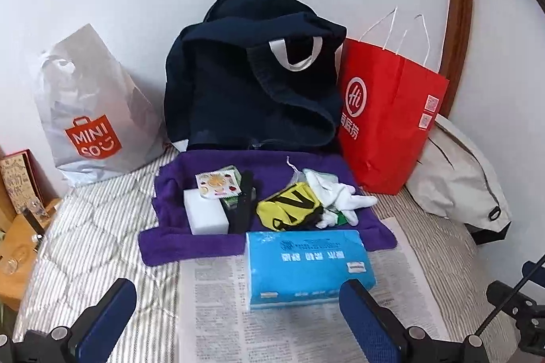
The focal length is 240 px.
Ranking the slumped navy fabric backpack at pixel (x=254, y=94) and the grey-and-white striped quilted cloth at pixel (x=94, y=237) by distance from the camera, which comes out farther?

the slumped navy fabric backpack

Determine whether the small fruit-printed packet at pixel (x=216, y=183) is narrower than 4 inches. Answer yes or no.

yes

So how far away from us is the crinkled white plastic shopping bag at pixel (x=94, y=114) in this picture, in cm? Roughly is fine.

33 centimetres

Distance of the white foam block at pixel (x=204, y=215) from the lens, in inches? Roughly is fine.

14 inches

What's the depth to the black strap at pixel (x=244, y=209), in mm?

376 millimetres

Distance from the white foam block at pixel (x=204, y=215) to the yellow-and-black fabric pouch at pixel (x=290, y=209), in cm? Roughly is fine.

13 centimetres

